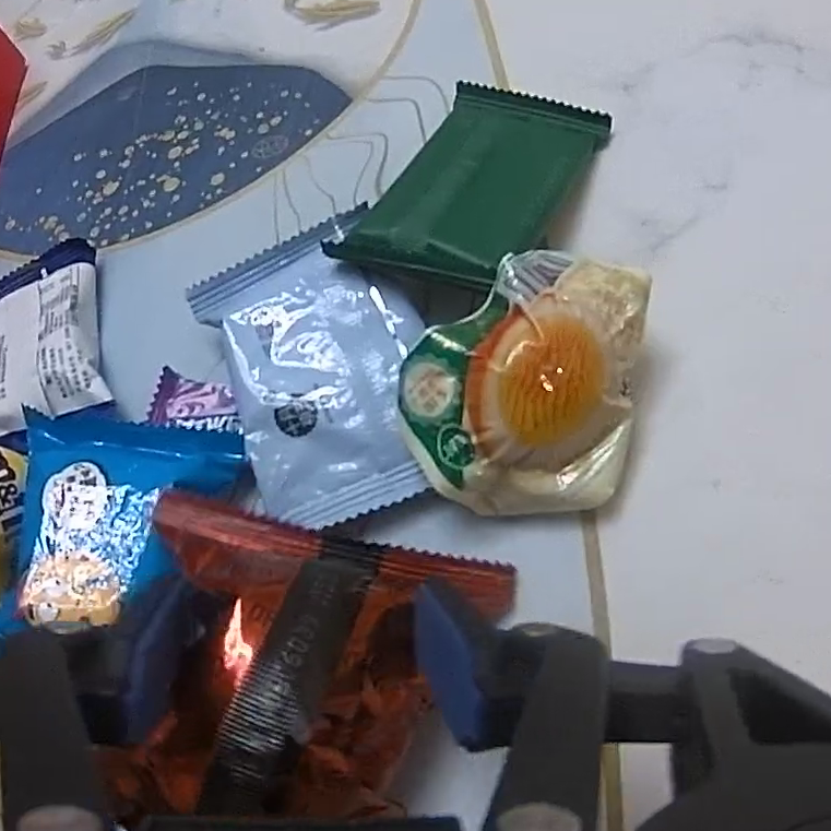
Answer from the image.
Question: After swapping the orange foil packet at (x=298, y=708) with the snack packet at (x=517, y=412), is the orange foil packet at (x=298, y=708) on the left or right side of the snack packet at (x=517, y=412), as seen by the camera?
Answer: right

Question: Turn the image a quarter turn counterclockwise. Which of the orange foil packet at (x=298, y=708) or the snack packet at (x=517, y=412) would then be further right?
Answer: the orange foil packet

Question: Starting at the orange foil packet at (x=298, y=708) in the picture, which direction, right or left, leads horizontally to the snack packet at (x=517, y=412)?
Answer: right

